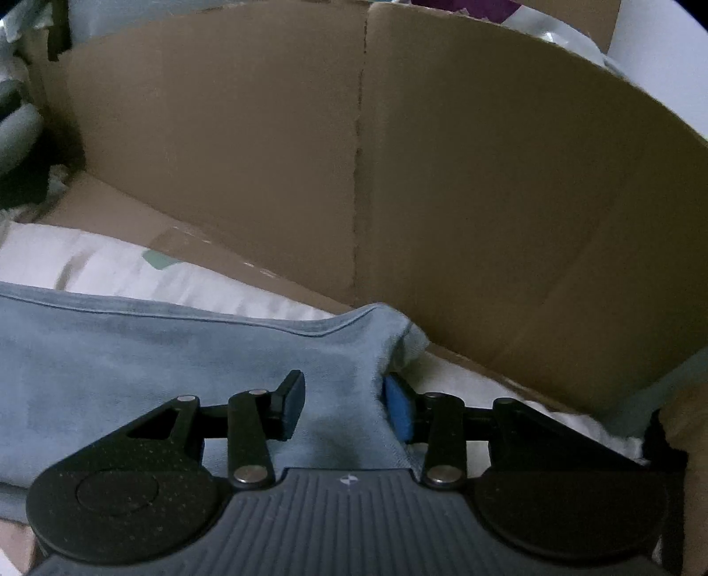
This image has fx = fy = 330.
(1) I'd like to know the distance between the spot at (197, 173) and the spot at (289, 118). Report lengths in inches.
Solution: 5.0 inches
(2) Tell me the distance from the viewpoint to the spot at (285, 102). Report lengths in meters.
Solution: 0.175 meters
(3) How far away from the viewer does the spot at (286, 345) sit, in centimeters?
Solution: 18.3 centimeters
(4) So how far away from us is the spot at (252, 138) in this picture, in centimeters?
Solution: 20.7 centimeters
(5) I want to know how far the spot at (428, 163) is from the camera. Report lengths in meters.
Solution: 0.162 meters
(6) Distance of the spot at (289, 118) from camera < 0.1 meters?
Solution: Nope
